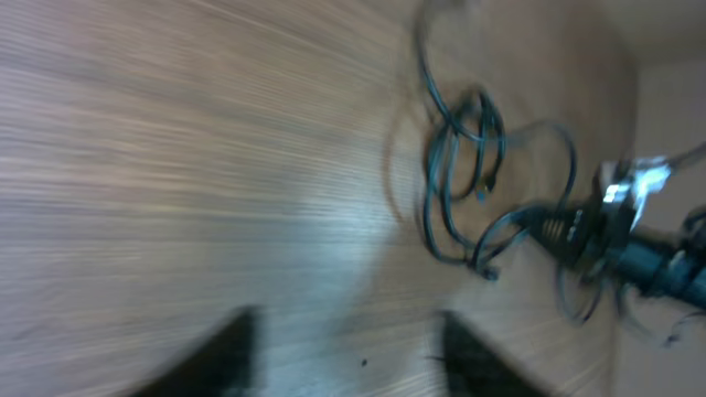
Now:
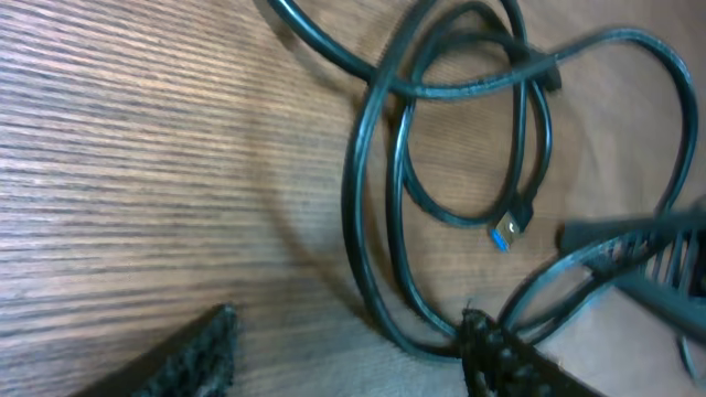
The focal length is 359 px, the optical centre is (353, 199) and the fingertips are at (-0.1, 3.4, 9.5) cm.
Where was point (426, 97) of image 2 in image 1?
[465, 134]
